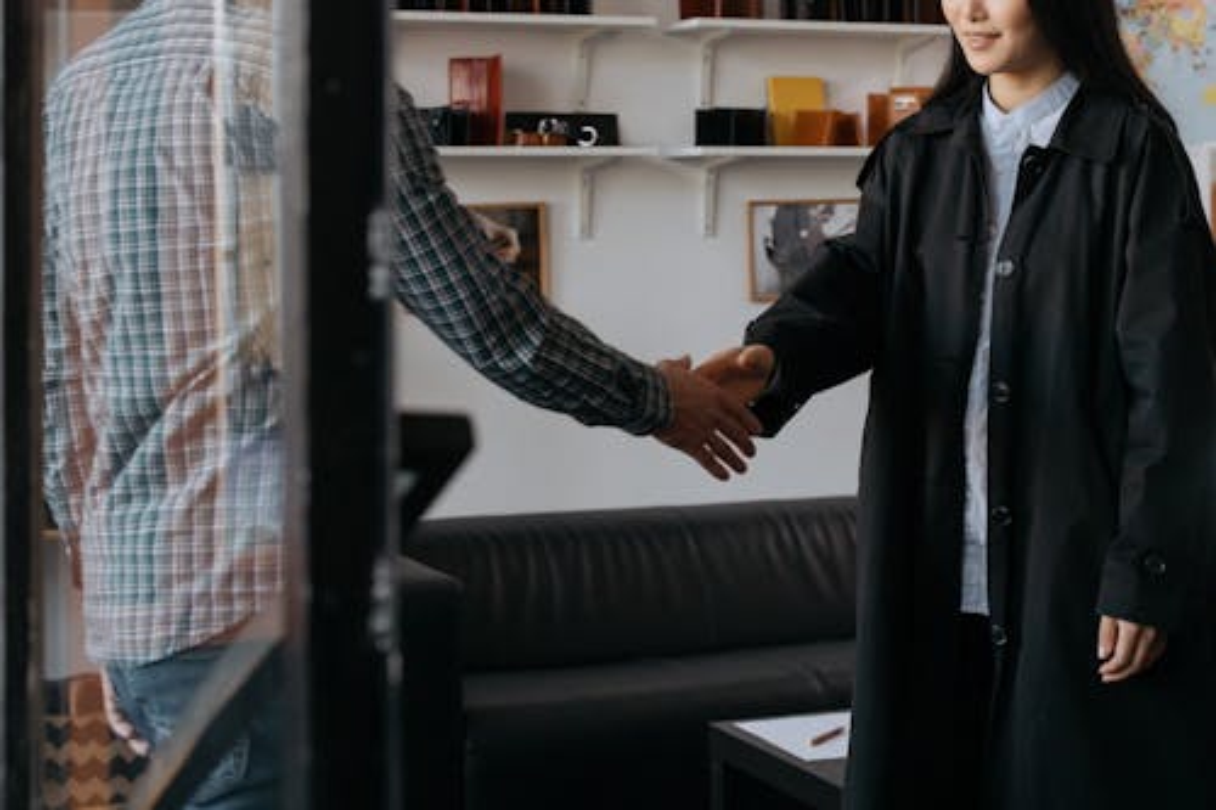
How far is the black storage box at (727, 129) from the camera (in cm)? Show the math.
Endpoints: (694, 126), (768, 126)
Actual size ≈ 19.4 cm
Size in pixels = 768 − 694 = 74 px
Focal length ≈ 2090 px
Depth = focal length × actual size / size in pixels = 2090 × 19.4 / 74 = 547.9 cm
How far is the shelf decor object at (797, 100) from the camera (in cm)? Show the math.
Endpoints: (796, 75), (796, 144)
Actual size ≈ 18.5 cm
Size in pixels = 144 − 75 = 69 px
Depth = focal length × actual size / size in pixels = 2090 × 18.5 / 69 = 560.4 cm
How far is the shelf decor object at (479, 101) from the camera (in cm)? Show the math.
Endpoints: (475, 56), (475, 144)
Actual size ≈ 22.3 cm
Size in pixels = 144 − 56 = 88 px
Depth = focal length × actual size / size in pixels = 2090 × 22.3 / 88 = 529.6 cm
